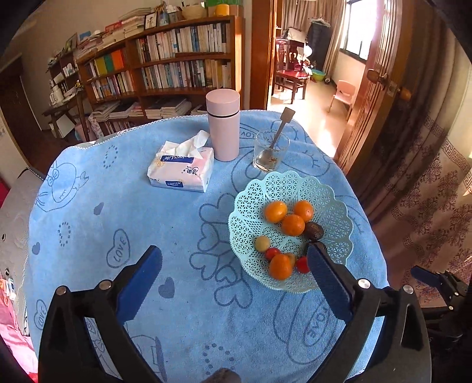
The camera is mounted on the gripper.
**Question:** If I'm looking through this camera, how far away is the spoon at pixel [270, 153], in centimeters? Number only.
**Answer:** 34.9

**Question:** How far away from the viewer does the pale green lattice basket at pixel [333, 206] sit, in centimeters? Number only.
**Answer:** 30.5

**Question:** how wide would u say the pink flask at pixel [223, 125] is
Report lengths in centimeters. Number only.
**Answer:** 6.2

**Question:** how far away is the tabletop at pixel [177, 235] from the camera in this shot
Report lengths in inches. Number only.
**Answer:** 12.4

